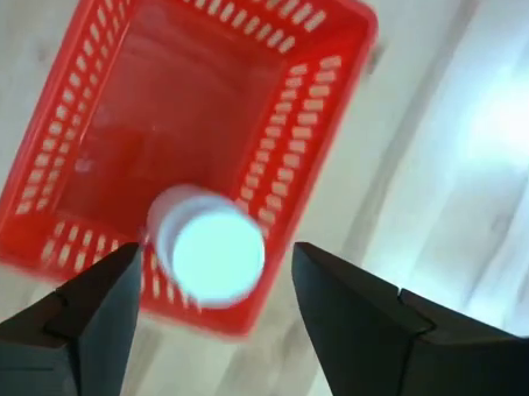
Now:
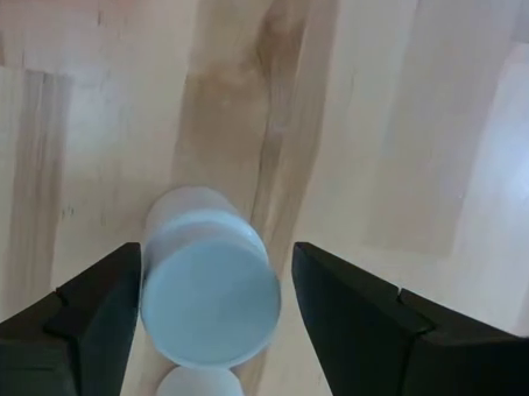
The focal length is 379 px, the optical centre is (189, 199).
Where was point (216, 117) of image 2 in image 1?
[247, 375]
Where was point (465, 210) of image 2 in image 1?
out of view
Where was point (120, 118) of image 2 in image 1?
[187, 365]
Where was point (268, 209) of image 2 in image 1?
out of view
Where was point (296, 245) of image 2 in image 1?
on the gripper
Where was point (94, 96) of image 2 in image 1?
[176, 349]
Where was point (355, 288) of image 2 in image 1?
on the gripper
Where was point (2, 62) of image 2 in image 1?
hidden
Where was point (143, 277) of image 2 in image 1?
on the gripper
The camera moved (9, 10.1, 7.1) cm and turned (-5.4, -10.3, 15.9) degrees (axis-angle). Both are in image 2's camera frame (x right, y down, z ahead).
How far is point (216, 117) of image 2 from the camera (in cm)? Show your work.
Same point in image 1: (247, 375)
Lens distortion: small
Without the rotation = (247, 375) rotated by (5.4, 10.3, -15.9) degrees = (358, 310)
Disparity in y = 310 - 117 = 193 px
Pixels from centre = 310 - 199 = 111 px
Depth = (focal length * move down - pixels from centre * move ahead) / disparity = (379 * 10.1 - 111 * 7.1) / 193 = (3827.9 - 788.1) / 193 = 3039.8 / 193 = 15.8 cm
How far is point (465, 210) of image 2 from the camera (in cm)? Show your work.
Same point in image 1: out of view, so can't triangulate
Estimated depth: about 16.9 cm
